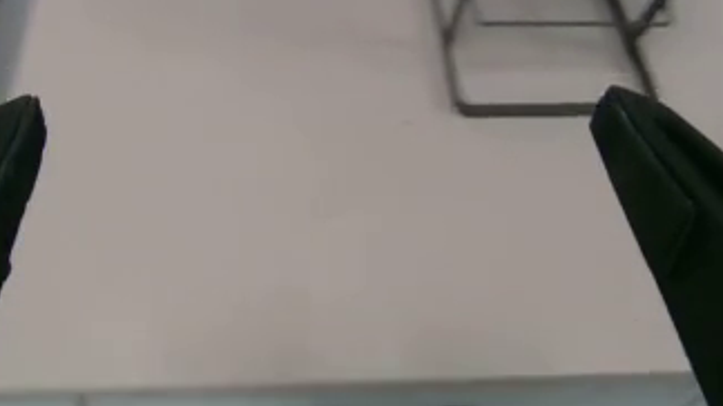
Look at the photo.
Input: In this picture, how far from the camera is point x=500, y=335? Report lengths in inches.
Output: About 14 in from the camera.
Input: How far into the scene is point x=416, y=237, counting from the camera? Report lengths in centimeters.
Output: 38 cm.
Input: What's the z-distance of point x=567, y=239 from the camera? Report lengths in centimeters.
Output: About 39 cm from the camera.
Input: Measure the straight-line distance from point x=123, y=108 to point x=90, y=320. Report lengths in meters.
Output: That's roughly 0.13 m.
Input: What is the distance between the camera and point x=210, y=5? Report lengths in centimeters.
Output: Somewhere near 45 cm.
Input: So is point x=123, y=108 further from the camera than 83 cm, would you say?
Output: no
